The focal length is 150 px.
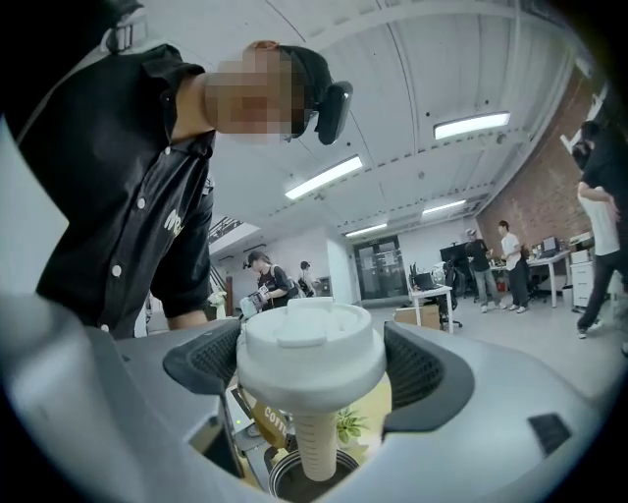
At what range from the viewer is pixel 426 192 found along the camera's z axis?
297.8 cm

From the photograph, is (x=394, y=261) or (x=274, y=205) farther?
(x=394, y=261)

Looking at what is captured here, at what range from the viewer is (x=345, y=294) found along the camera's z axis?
4428mm

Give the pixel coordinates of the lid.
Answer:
[309,348]

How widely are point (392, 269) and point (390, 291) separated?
2.557 ft

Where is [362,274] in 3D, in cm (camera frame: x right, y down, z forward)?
(190.9, 94.5, 542.1)

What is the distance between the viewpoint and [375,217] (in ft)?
13.920

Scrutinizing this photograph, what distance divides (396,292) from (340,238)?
2.768 meters

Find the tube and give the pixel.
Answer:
(317, 447)

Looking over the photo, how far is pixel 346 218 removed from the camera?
13.943 ft

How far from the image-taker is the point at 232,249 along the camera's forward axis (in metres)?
5.341

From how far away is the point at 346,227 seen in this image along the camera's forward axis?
15.700ft

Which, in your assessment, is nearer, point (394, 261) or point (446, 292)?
point (446, 292)

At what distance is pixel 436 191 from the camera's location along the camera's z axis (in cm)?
291.0

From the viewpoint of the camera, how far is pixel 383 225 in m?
3.951

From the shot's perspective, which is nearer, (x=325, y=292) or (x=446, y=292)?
(x=446, y=292)

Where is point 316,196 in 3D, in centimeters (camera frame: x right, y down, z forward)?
(7.5, -91.5, 249.9)

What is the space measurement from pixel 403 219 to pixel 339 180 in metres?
2.944

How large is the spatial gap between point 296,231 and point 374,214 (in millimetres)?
2453
